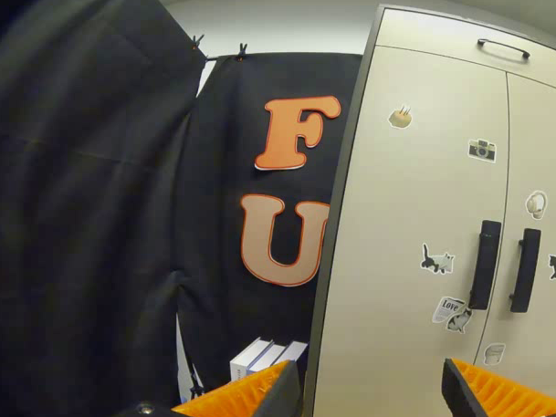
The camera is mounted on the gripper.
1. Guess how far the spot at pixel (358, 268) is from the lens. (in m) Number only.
0.412
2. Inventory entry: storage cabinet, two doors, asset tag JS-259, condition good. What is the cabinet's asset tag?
JS-259
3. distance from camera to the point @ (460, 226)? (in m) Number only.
0.372
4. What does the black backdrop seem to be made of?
It seems to be made of fabric.
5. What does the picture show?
A pale cabinet with stickers and dark handles stands beside black fabric hung with large letters, with orange gripper fingers at the bottom edge.
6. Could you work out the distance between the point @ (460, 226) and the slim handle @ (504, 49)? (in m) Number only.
0.443
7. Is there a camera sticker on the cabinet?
Yes, there is a camera sticker on it.
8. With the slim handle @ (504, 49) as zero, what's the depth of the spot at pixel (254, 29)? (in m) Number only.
0.780
